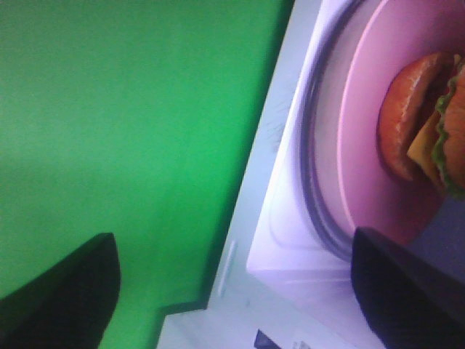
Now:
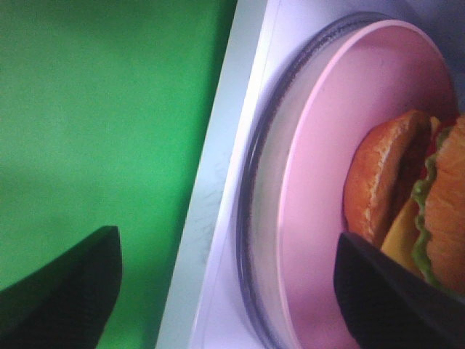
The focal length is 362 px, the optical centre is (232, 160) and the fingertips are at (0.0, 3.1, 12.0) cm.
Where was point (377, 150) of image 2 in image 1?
[409, 78]
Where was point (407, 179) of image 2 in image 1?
[432, 101]
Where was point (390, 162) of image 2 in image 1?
[419, 88]
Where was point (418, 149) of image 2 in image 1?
[442, 78]
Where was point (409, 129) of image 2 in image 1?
[436, 64]
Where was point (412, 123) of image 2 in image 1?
[439, 59]
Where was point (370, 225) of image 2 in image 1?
[400, 136]
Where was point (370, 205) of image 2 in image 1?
[401, 120]
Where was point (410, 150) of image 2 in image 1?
[436, 80]
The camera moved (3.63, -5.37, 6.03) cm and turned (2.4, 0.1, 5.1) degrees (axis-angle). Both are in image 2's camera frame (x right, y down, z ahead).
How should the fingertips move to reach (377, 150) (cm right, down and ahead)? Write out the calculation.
Match in image 1: (409, 78)
Lens distortion: small
Without the rotation = (409, 78) rotated by (-2.4, -0.1, -5.1) degrees = (399, 79)
Parallax in y = 79 - 150 = -71 px
Pixels from centre = 79 - 160 = -81 px
Depth = (focal length * move down - pixels from centre * move ahead) / parallax = (362 * (-5.37) - (-81) * 6.03) / (-71) = (-1943.94 - (-488.43)) / (-71) = -1455.51 / (-71) = 20.5 cm
Right of the camera = (x - centre x) * depth / focal length = (377 - 232) * 20.5 / 362 = 8.2 cm
Down from the camera = (y - centre y) * depth / focal length = (150 - 160) * 20.5 / 362 = -0.6 cm
Offset = (right, down, depth) - fingertips = (8.2, -0.6, 20.5) - (0.0, 3.1, 12.0) = (8.2, -3.7, 8.5) cm
Between the fingers? no
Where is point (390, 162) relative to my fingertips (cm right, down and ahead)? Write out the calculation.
Match in image 1: (419, 88)
Lens distortion: small
Without the rotation = (419, 88) rotated by (-2.4, -0.1, -5.1) degrees = (410, 88)
Parallax in y = 88 - 162 = -74 px
Pixels from centre = 88 - 160 = -72 px
Depth = (focal length * move down - pixels from centre * move ahead) / parallax = (362 * (-5.37) - (-72) * 6.03) / (-74) = (-1943.94 - (-434.16)) / (-74) = -1509.78 / (-74) = 20.4 cm
Right of the camera = (x - centre x) * depth / focal length = (390 - 232) * 20.4 / 362 = 8.9 cm
Down from the camera = (y - centre y) * depth / focal length = (162 - 160) * 20.4 / 362 = 0.1 cm
Offset = (right, down, depth) - fingertips = (8.9, 0.1, 20.4) - (0.0, 3.1, 12.0) = (8.9, -3.0, 8.4) cm
Between the fingers? no
